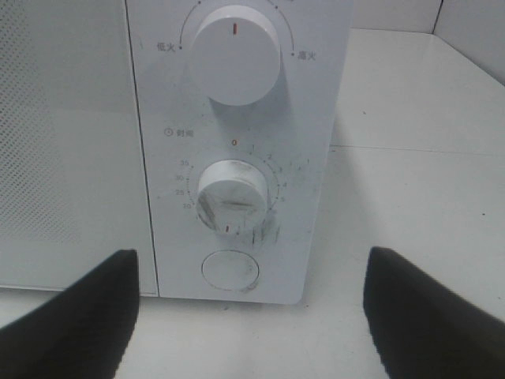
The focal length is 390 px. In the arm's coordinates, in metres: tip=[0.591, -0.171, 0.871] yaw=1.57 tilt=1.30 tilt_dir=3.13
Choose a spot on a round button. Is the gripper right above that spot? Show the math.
Round button: pixel (230, 270)
Where the gripper would land: below the image
Error right in the image ≈ -0.004 m
Error up in the image ≈ 0.083 m
Image right, in the arm's axes = (cos(yaw), sin(yaw)) = (cos(1.57), sin(1.57)) = (0.001, 1.000)
Image up, in the arm's axes = (-sin(yaw), cos(yaw)) = (-1.000, 0.001)
Move = error right × image right + error up × image up = -0.004 × (0.001, 1.000) + 0.083 × (-1.000, 0.001) = (-0.083, -0.004) m
New position = tip + move = (0.591, -0.171) + (-0.083, -0.004) = (0.508, -0.175) m
Distance to move = √((-0.083)² + (-0.004)²) = 0.083 m
Lined up (within 0.02 m)? 0.083 ≥ 0.02, so no
